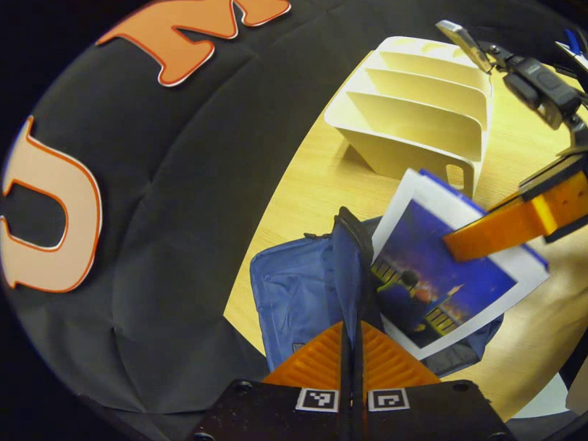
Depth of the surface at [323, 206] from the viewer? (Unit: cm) About 50.8 centimeters.
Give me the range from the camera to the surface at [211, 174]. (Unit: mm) About 446 millimeters.
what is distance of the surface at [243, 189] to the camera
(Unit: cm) About 53.0 centimeters.
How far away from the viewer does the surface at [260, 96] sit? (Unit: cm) About 44.7 centimeters.
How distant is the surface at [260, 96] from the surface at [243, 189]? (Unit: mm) About 245 millimeters.
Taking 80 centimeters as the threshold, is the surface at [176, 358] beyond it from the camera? No.
